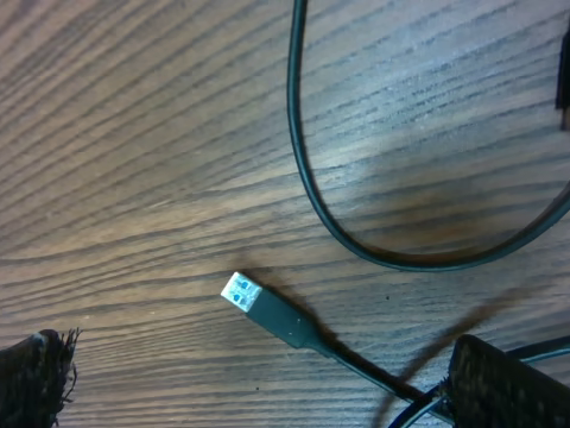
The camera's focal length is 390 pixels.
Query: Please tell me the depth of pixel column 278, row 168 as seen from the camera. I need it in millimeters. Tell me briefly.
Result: Close to 155 mm.
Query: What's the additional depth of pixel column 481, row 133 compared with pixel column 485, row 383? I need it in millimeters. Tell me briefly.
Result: Around 51 mm deeper.
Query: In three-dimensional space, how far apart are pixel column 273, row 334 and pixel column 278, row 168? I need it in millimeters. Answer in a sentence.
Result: That's roughly 70 mm.
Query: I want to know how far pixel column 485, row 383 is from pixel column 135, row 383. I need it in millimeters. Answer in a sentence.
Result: I'd say 165 mm.
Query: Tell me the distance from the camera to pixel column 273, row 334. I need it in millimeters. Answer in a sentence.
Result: It's 164 mm away.
